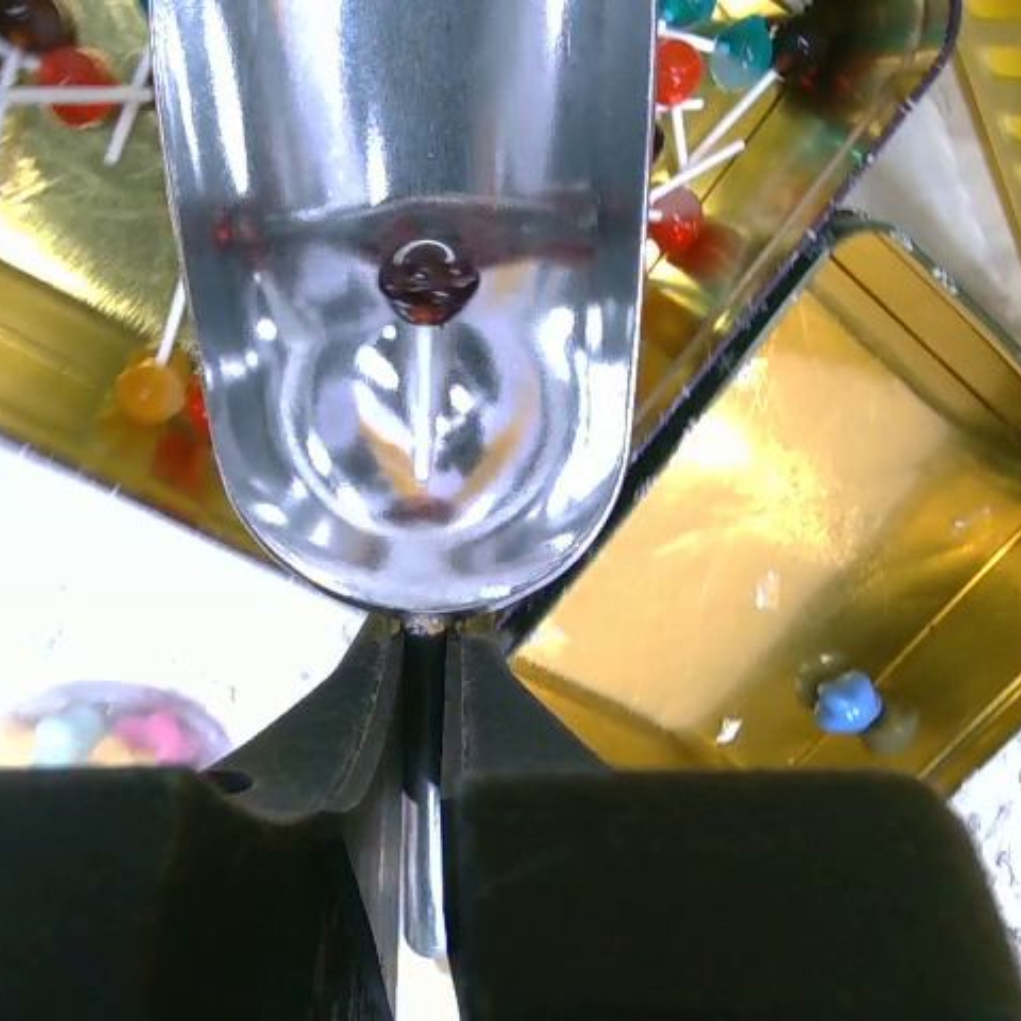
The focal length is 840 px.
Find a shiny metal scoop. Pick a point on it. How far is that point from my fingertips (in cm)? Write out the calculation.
Where the fingertips would meet: at (433, 625), depth ≈ 14.9 cm
Shiny metal scoop: at (407, 181), depth ≈ 9.4 cm
Ahead = object depth − fingertip depth = 9.4 − 14.9 = -5.5 cm
Right of the fingertips ≈ -0.1 cm
Down from the fingertips ≈ -5.7 cm
Distance = √(ahead² + right² + down²) = √((-5.5)² + (-0.1)² + (-5.7)²) = 7.9 cm
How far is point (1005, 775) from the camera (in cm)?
35.7
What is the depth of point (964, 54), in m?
0.21
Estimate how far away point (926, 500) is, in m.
0.28
